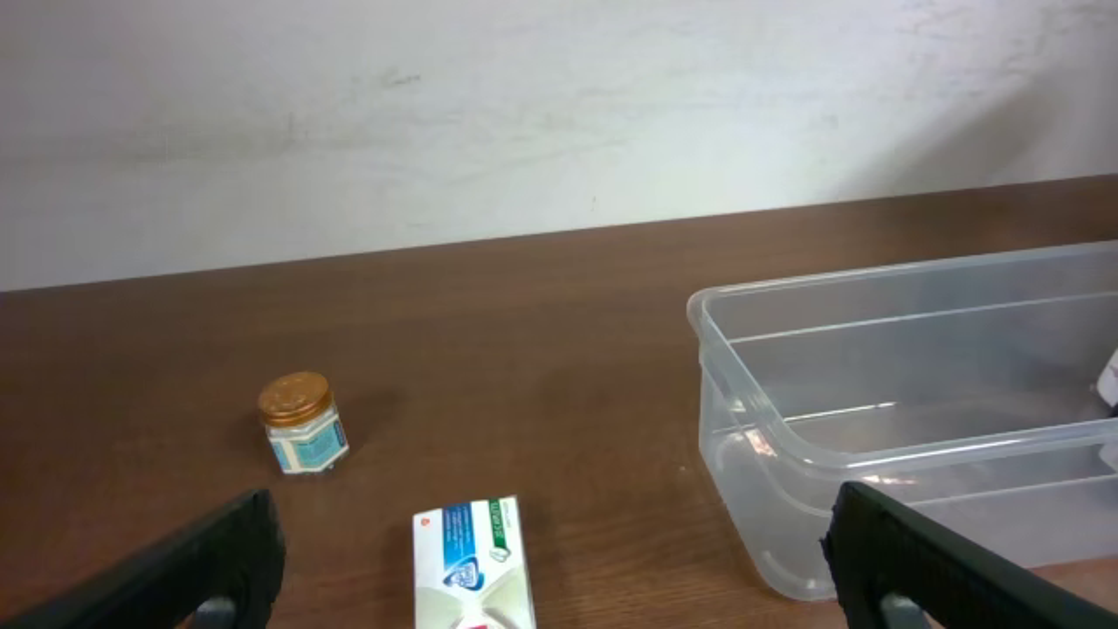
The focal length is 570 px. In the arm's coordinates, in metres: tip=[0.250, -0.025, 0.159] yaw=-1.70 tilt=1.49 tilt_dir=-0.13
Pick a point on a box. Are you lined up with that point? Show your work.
Box: pixel (472, 566)
Where the gripper would land, going straight down: below the image
Error right in the image ~ -0.044 m
Error up in the image ~ 0.094 m
Image right, in the arm's axes = (cos(yaw), sin(yaw)) = (cos(-1.70), sin(-1.70)) = (-0.129, -0.992)
Image up, in the arm's axes = (-sin(yaw), cos(yaw)) = (0.992, -0.129)
Move = error right * image right + error up * image up = -0.044 * (-0.129, -0.992) + 0.094 * (0.992, -0.129) = (0.099, 0.032) m
Goal = tip + move = (0.250, -0.025) + (0.099, 0.032) = (0.349, 0.007) m
Distance to move = sqrt(0.099**2 + 0.032**2) = 0.104 m
Lined up (within 0.02 m)? 0.104 >= 0.02, so no
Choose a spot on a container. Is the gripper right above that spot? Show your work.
Container: pixel (902, 376)
Where the gripper would land, going straight down: below the image
Error right in the image ~ 0.205 m
Error up in the image ~ 0.215 m
Image right, in the arm's axes = (cos(yaw), sin(yaw)) = (cos(-1.70), sin(-1.70)) = (-0.129, -0.992)
Image up, in the arm's axes = (-sin(yaw), cos(yaw)) = (0.992, -0.129)
Move = error right * image right + error up * image up = 0.205 * (-0.129, -0.992) + 0.215 * (0.992, -0.129) = (0.187, -0.231) m
Goal = tip + move = (0.250, -0.025) + (0.187, -0.231) = (0.437, -0.256) m
Distance to move = sqrt(0.187**2 + (-0.231)**2) = 0.297 m
Lined up (within 0.02 m)? 0.297 >= 0.02, so no
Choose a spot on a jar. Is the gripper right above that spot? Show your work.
Jar: pixel (301, 420)
Where the gripper would land, going straight down: below the image
Error right in the image ~ -0.151 m
Error up in the image ~ 0.179 m
Image right, in the arm's axes = (cos(yaw), sin(yaw)) = (cos(-1.70), sin(-1.70)) = (-0.129, -0.992)
Image up, in the arm's axes = (-sin(yaw), cos(yaw)) = (0.992, -0.129)
Move = error right * image right + error up * image up = -0.151 * (-0.129, -0.992) + 0.179 * (0.992, -0.129) = (0.197, 0.127) m
Goal = tip + move = (0.250, -0.025) + (0.197, 0.127) = (0.447, 0.102) m
Distance to move = sqrt(0.197**2 + 0.127**2) = 0.234 m
Lined up (within 0.02 m)? 0.234 >= 0.02, so no
